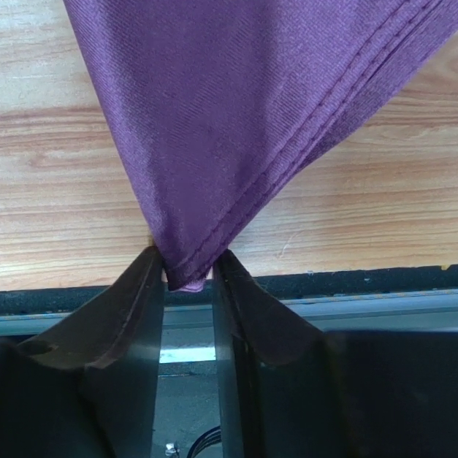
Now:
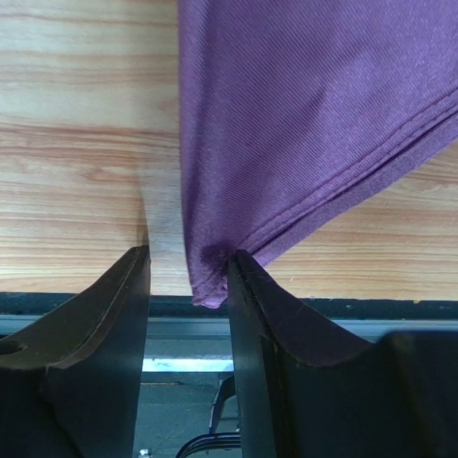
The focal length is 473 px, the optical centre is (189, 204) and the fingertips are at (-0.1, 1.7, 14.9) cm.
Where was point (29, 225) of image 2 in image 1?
out of view
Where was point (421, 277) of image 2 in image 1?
[434, 238]
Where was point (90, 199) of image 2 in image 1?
[42, 187]
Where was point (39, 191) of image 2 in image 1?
out of view
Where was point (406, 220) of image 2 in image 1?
[397, 175]
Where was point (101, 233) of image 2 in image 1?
[63, 223]
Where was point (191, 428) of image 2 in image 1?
[210, 419]
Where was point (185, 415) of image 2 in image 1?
[204, 406]
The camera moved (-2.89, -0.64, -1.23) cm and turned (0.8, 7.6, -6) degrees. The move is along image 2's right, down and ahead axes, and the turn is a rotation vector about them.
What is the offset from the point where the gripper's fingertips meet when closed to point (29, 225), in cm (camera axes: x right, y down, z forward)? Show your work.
Same point in image 1: out of view, so can't triangulate
Depth ≈ 14.3 cm
Right of the camera = (x − centre x) × depth / focal length = (29 − 189) × 14.3 / 473 = -4.8 cm
Down from the camera = (y − centre y) × depth / focal length = (225 − 204) × 14.3 / 473 = 0.6 cm
From the fingertips = (right, down, depth) − fingertips = (-4.8, 0.6, 14.3) − (-0.1, 1.7, 14.9) = (-4.7, -1.1, -0.6) cm
If I closed now, would that point be between the fingertips? maybe
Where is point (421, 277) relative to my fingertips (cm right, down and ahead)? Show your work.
Same point in image 1: (434, 238)
Lens distortion: small
With the camera's turn undone = (434, 238) rotated by (-0.8, -7.6, 6) degrees = (355, 263)
Parallax in x = 355 − 421 = -66 px
Pixels from centre = 355 − 189 = 166 px
Depth = (focal length × move right − pixels from centre × move ahead) / parallax = (473 × (-2.89) − 166 × (-1.23)) / (-66) = (-1366.97 − (-204.18)) / (-66) = -1162.79 / (-66) = 17.6 cm
Right of the camera = (x − centre x) × depth / focal length = (421 − 189) × 17.6 / 473 = 8.6 cm
Down from the camera = (y − centre y) × depth / focal length = (277 − 204) × 17.6 / 473 = 2.7 cm
From the fingertips = (right, down, depth) − fingertips = (8.6, 2.7, 17.6) − (-0.1, 1.7, 14.9) = (8.7, 1.0, 2.7) cm
If I closed now, would that point be between the fingertips? no
